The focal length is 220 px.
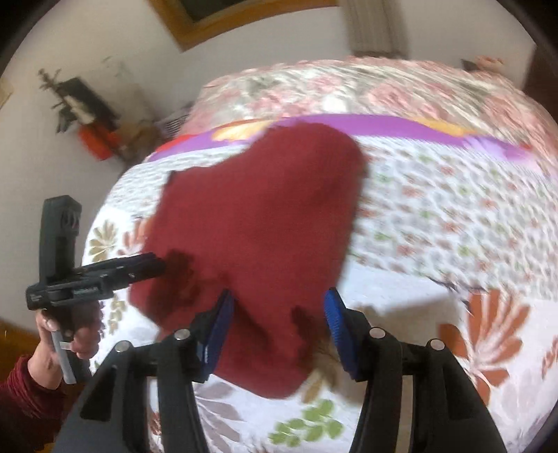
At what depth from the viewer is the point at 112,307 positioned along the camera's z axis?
32.7cm

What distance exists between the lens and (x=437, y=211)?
18.0 centimetres

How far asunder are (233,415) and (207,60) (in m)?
2.114

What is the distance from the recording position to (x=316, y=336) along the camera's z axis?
0.195m

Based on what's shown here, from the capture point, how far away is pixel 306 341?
191 mm

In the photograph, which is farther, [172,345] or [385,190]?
[385,190]

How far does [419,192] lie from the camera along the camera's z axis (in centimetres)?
19.3

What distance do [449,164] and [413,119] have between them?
0.089m

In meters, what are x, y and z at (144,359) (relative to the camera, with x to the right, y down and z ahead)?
(-0.054, 0.053, 0.061)

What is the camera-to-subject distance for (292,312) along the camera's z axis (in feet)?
0.664

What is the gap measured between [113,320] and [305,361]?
0.399 meters

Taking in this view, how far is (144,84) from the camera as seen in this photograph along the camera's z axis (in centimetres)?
154.2

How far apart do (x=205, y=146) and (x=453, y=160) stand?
16.55 inches

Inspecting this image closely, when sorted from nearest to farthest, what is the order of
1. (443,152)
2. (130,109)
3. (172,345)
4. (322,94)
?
(172,345)
(443,152)
(322,94)
(130,109)

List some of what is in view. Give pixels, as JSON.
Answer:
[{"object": "dark red sleeve", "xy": [24, 394]}]

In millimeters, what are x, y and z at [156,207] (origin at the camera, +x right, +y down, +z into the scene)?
(-245, -41, 376)

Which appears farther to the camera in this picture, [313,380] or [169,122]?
[169,122]

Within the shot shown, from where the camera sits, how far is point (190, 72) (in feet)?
4.815
